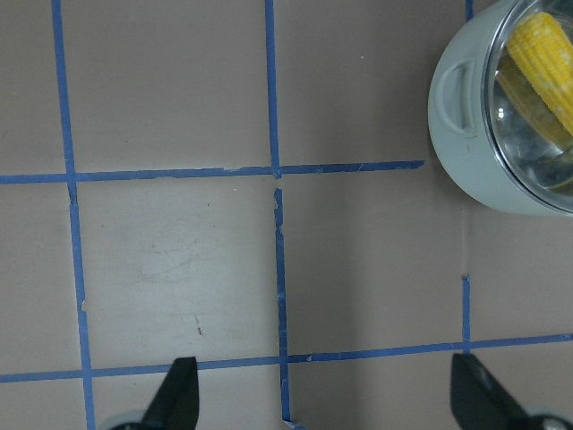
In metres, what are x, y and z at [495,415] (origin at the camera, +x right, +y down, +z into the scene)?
(0.056, 0.054, 0.113)

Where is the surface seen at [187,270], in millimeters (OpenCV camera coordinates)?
(-123, 65, 504)

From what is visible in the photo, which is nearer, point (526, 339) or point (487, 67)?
point (487, 67)

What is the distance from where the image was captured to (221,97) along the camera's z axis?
48.9 centimetres

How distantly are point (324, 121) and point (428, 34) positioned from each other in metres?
0.16

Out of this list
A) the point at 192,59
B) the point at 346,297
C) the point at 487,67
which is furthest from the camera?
the point at 346,297

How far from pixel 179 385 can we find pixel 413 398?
0.50 metres

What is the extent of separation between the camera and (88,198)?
0.49 meters

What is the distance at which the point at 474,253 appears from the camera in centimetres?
53.3

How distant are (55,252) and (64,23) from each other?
261mm

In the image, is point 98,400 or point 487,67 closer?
point 487,67

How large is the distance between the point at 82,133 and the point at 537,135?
1.727 ft

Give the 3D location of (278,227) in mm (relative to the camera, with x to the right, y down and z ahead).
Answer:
(-12, 13, 509)

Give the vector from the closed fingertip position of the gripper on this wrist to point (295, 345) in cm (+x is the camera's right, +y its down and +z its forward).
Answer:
(-0.4, 10.5, 36.4)

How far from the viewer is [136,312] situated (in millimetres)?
503

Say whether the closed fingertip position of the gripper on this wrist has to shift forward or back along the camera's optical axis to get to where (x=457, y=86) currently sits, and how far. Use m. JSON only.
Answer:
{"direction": "forward", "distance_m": 0.247}

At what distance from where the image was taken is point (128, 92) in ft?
1.57

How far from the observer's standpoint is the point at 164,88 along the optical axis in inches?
18.99

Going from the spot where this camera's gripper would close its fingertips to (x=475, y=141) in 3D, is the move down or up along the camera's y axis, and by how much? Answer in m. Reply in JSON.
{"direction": "up", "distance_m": 0.131}

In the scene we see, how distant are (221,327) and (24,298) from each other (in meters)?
0.23

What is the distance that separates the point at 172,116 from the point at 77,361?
31.8 cm

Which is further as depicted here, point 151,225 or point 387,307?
point 387,307

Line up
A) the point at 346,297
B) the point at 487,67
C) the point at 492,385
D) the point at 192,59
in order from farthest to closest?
1. the point at 346,297
2. the point at 192,59
3. the point at 487,67
4. the point at 492,385

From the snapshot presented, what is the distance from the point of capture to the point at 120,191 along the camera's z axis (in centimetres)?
48.9

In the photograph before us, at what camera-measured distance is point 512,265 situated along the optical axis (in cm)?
53.9

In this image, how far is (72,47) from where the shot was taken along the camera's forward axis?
470 millimetres

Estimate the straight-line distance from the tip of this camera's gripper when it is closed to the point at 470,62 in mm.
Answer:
350
